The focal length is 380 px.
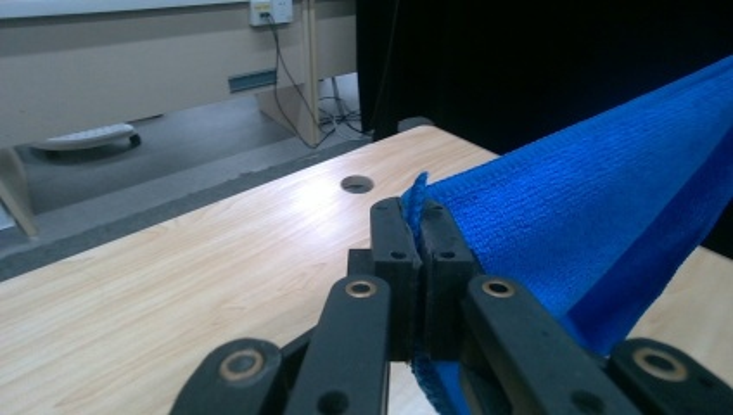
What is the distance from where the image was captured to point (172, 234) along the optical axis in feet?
1.50

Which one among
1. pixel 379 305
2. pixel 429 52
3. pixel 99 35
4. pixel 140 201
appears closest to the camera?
pixel 379 305

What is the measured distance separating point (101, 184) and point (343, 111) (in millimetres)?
1213

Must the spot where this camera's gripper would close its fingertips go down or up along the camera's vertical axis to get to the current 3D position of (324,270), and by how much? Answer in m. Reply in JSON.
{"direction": "down", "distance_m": 0.063}

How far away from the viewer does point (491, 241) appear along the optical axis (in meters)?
0.13

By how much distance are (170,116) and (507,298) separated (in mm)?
2341

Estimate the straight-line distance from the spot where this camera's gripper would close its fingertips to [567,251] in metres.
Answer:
0.08

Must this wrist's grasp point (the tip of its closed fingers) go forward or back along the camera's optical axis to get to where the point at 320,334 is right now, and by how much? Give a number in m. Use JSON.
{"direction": "back", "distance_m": 0.054}

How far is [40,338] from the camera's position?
33.8 centimetres

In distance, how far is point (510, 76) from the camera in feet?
4.25

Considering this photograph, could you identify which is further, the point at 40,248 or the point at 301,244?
the point at 40,248

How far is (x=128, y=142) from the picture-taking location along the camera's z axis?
179.9cm

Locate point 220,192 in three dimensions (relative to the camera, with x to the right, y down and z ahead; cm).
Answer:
(-59.3, -6.0, 151.5)

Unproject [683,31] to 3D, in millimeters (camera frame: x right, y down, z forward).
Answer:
(741, -412, 873)

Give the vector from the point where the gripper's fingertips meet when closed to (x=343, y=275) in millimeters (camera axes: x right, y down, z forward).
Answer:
(-36, 67, 298)

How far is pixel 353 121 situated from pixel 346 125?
5.5cm

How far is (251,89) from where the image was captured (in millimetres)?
1567

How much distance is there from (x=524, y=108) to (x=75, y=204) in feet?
5.56

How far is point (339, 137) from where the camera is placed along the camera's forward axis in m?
1.95

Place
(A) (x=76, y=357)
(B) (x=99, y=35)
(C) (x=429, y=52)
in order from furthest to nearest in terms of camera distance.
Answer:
(C) (x=429, y=52), (B) (x=99, y=35), (A) (x=76, y=357)

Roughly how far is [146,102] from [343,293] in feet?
5.04

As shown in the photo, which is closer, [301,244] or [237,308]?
[237,308]

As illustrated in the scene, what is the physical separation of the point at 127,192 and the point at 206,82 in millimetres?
547

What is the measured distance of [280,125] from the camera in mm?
2041

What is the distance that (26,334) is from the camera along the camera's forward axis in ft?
1.11

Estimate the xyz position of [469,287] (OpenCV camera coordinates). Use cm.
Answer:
(1.9, 1.5, 6.9)

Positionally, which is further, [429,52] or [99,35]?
[429,52]
